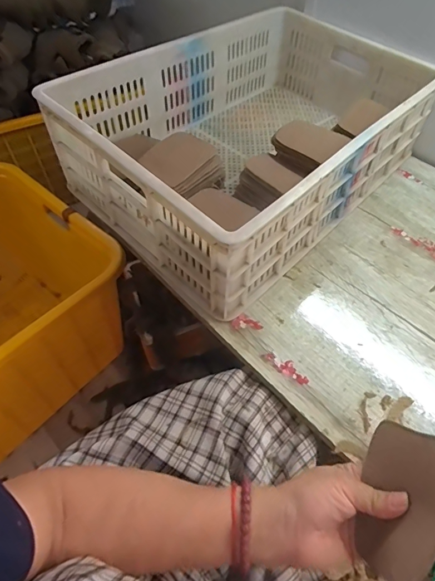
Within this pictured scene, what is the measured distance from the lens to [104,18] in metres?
1.305

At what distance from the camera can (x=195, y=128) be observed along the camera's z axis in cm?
86.4

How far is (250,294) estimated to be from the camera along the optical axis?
1.923ft

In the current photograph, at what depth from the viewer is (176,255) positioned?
1.833 ft

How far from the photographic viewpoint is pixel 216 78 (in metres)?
0.832

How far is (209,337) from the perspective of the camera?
1.097 m

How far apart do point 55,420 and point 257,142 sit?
0.853 meters

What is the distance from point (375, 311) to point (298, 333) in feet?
0.425

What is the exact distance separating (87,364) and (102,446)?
1.972 feet

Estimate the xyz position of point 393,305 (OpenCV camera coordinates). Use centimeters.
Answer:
(27.4, 2.2, 59.2)

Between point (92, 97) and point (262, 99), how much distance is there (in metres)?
0.468

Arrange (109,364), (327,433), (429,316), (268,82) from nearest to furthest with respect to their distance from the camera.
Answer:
1. (327,433)
2. (429,316)
3. (268,82)
4. (109,364)

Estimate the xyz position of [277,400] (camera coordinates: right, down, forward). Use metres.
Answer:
(0.081, 0.140, 0.526)

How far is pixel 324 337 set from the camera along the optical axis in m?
0.560

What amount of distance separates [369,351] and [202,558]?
324mm

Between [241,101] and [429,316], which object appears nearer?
[429,316]

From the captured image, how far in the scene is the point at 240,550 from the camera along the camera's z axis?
0.348m

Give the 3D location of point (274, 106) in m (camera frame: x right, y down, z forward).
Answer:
(0.141, -0.457, 0.917)

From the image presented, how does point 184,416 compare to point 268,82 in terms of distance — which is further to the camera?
point 268,82

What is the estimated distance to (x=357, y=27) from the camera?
2.663 ft

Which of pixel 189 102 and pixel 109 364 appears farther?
pixel 109 364

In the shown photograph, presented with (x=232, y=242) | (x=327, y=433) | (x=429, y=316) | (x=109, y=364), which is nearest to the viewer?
(x=232, y=242)

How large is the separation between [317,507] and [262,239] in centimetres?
29.1
